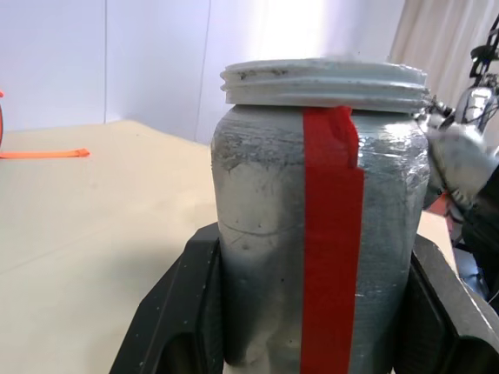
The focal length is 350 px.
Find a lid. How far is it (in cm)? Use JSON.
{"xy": [317, 82], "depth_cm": 6.0}
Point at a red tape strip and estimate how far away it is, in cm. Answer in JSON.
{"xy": [333, 174], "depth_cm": 5.8}
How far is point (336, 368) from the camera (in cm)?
6.8
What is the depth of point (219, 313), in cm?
7.5
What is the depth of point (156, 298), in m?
0.066
